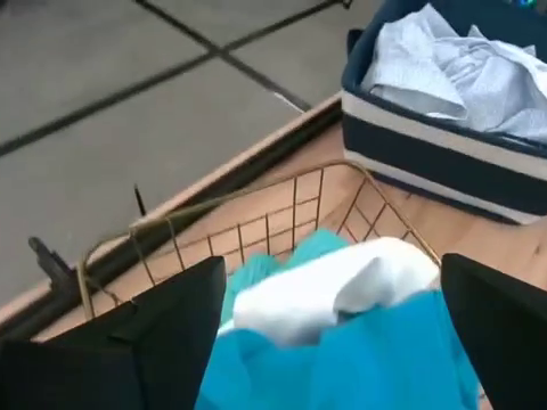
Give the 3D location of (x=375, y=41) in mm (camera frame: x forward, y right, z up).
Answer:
(416, 117, 188)

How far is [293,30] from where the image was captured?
7.827 feet

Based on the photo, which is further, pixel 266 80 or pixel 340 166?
pixel 266 80

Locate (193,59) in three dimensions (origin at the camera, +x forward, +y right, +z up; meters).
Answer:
(2.129, -0.448, 0.819)

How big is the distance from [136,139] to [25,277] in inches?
28.37

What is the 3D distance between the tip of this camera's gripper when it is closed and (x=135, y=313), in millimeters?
58

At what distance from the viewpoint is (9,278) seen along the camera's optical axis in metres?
1.314

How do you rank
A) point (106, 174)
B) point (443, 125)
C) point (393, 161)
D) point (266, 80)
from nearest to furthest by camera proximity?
point (443, 125) < point (393, 161) < point (106, 174) < point (266, 80)

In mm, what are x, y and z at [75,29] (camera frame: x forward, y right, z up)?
(2289, -1166, 1044)

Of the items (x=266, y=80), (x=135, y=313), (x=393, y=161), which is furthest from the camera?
(x=266, y=80)

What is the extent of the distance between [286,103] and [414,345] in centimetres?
182.0

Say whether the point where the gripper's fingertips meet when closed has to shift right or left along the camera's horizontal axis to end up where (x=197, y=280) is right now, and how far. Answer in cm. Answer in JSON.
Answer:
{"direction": "left", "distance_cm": 3.7}

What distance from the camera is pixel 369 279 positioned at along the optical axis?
0.749 feet

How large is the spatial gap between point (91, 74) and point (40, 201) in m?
0.849

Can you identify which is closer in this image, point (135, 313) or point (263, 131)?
point (135, 313)

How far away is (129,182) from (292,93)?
930 millimetres

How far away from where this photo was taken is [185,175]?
5.254ft

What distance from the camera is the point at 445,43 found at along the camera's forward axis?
0.414m

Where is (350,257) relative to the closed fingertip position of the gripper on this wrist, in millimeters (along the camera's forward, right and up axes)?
(126, 30, -14)

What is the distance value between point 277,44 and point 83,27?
1154 mm

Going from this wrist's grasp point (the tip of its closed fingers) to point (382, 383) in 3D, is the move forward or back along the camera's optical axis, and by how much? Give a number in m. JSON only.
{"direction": "forward", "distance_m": 0.075}

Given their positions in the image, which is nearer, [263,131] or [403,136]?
[403,136]

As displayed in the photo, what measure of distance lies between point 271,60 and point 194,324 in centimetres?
223.3

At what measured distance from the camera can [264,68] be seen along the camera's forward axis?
2.090m

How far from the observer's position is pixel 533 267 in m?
0.384

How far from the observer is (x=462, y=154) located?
0.354 m

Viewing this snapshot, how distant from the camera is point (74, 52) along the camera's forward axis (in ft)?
7.020
